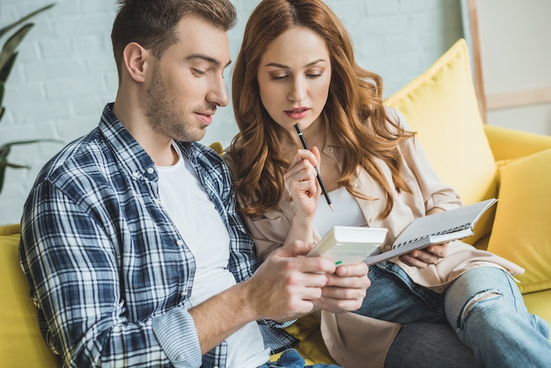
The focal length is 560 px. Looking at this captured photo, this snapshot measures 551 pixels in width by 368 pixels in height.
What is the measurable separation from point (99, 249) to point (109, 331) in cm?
16

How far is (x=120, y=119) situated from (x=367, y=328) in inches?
31.6

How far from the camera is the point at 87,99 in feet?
9.09

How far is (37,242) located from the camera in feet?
3.46

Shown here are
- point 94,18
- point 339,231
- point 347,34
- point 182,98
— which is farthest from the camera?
point 94,18

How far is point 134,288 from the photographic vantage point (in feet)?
3.70

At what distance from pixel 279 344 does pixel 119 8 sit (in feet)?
3.08

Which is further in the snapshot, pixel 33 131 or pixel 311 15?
pixel 33 131

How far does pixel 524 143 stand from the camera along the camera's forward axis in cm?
200

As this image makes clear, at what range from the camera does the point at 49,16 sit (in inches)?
106

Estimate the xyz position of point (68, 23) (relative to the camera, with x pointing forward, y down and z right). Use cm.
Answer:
(270, -77, -99)

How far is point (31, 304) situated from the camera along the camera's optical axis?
45.2 inches

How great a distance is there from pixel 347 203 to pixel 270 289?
1.66 feet

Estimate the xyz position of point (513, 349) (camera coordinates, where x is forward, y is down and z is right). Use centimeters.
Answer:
(106, 31, 45)

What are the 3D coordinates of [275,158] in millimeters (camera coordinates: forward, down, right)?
(1571, -72, 1)

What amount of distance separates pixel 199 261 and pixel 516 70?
2.28 metres

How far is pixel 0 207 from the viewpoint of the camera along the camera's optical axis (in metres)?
2.82

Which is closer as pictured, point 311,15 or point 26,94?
point 311,15

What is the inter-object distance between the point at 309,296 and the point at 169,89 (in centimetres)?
58

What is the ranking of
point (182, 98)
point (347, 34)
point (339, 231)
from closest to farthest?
point (339, 231), point (182, 98), point (347, 34)

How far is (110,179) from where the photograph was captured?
1.20 meters

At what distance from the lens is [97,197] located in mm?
1135
